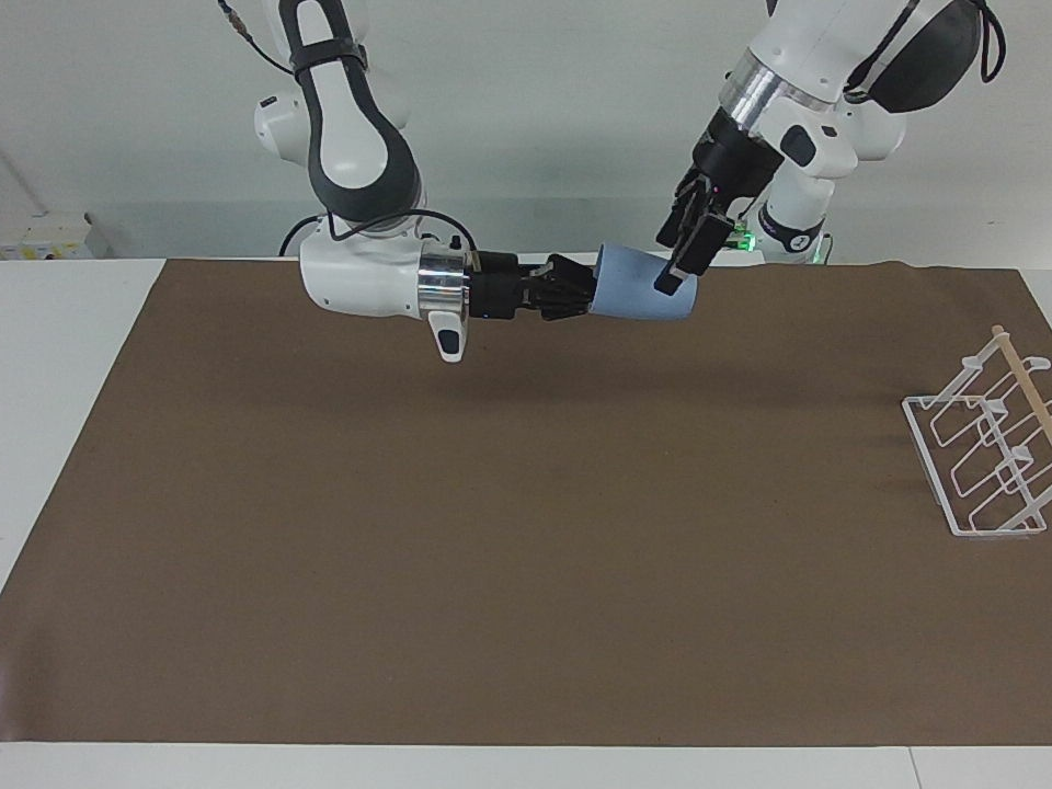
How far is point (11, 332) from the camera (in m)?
1.12
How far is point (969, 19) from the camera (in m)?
0.55
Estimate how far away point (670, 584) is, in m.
0.90
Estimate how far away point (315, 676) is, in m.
0.82
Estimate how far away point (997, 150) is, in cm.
181.6
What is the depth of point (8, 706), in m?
0.79
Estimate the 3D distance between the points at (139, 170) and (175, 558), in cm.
131.1
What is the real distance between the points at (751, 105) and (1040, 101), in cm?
161.1
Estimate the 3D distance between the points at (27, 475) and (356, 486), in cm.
47.4
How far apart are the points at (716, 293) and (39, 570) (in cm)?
109.4
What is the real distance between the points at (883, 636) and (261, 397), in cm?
95.6
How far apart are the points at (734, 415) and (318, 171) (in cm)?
69.5
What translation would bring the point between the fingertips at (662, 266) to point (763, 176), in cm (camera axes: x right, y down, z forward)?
7.4, -5.8, -11.0
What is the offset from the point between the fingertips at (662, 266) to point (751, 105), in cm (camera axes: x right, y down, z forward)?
5.2, -10.4, -14.9
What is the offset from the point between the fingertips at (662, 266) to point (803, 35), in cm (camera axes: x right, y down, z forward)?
8.2, -14.0, -18.9
